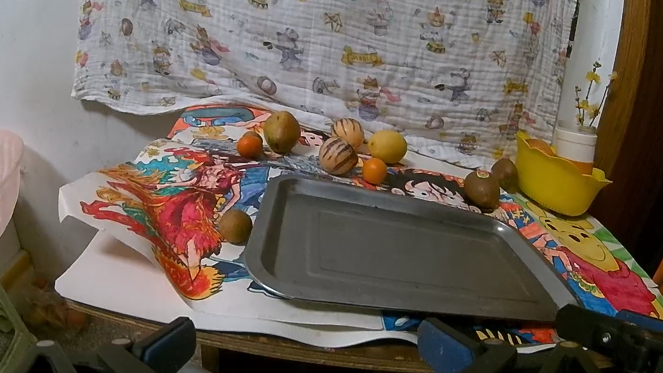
If the gripper fingers can only open to 100 millimeters, is the striped melon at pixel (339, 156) too wide to fit between them?
No.
If the robot picked up the striped melon, which horizontal direction would it need to carry it to reach the yellow bowl at pixel (550, 180)?
Right.
Which way does the yellow bowl at pixel (550, 180) have to go in the picture to reach the grey tray at pixel (323, 242)? Up or down?
Down.
Given the location of the small kiwi at pixel (480, 186), what camera-frame translation (left/right, up/down, forward/back) would bring the yellow bowl at pixel (550, 180) to it?
Left: 169 millimeters / down: 25 millimeters / back: 33 millimeters.
The yellow bowl at pixel (550, 180) is where the grey tray at pixel (323, 242) needs to go. Does it have to move closer to the camera or farther from the camera?
Farther.
